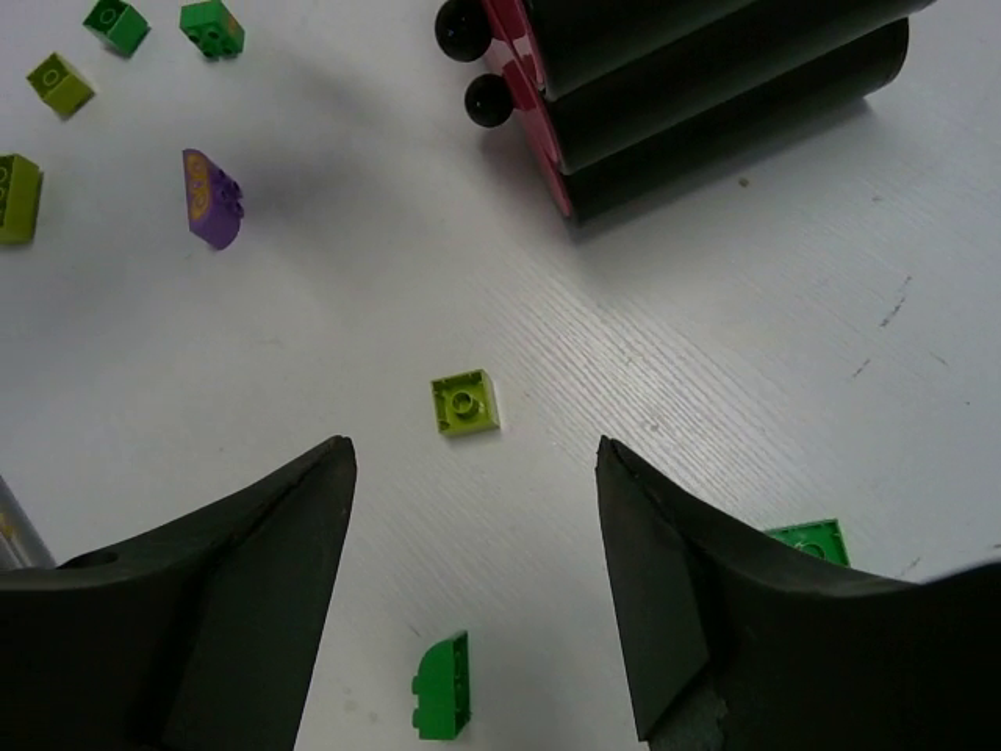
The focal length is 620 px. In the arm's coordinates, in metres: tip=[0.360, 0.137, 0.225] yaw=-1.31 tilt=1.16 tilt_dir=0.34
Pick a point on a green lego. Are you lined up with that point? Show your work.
Green lego: at (443, 712)
Going straight down, the gripper lands at: (555, 508)
Offset right in the picture ≈ -0.056 m
Offset up in the picture ≈ -0.102 m
Picture right, in the arm's axes = (cos(yaw), sin(yaw)) = (cos(-1.31), sin(-1.31)) = (0.258, -0.966)
Picture up, in the arm's axes = (-sin(yaw), cos(yaw)) = (0.966, 0.258)
Move = offset right × picture right + offset up × picture up = -0.056 × (0.258, -0.966) + (-0.102) × (0.966, 0.258) = (-0.113, 0.028) m
New position = tip + move = (0.360, 0.137) + (-0.113, 0.028) = (0.247, 0.165) m
Length of the move = √((-0.113)² + 0.028²) = 0.116 m
Lined up (within 0.02 m)? 0.116 ≥ 0.02, so no
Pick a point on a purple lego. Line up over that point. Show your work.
Purple lego: at (213, 191)
Going straight down, the gripper lands at: (555, 508)
Offset right in the picture ≈ -0.222 m
Offset up in the picture ≈ 0.207 m
Picture right, in the arm's axes = (cos(yaw), sin(yaw)) = (cos(-1.31), sin(-1.31)) = (0.258, -0.966)
Picture up, in the arm's axes = (-sin(yaw), cos(yaw)) = (0.966, 0.258)
Move = offset right × picture right + offset up × picture up = -0.222 × (0.258, -0.966) + 0.207 × (0.966, 0.258) = (0.143, 0.268) m
New position = tip + move = (0.360, 0.137) + (0.143, 0.268) = (0.503, 0.405) m
Length of the move = √(0.143² + 0.268²) = 0.304 m
Lined up before moving (within 0.02 m)? 0.304 ≥ 0.02, so no
